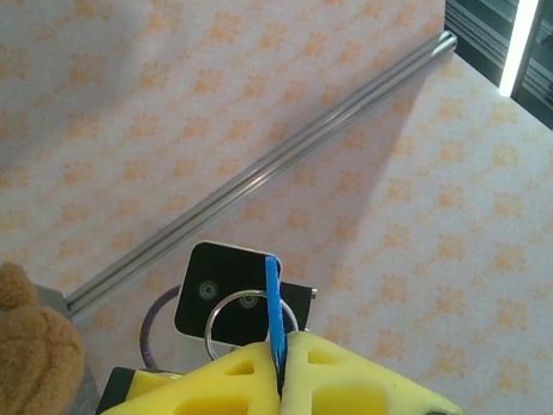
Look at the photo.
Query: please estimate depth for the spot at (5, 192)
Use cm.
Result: 68.0
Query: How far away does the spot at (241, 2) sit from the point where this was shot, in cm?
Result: 64.6
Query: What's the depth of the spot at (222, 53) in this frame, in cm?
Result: 69.7
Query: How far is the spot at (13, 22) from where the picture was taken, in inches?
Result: 20.0
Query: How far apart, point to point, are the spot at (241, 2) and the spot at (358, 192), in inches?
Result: 16.7
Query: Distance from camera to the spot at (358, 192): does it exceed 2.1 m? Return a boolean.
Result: False
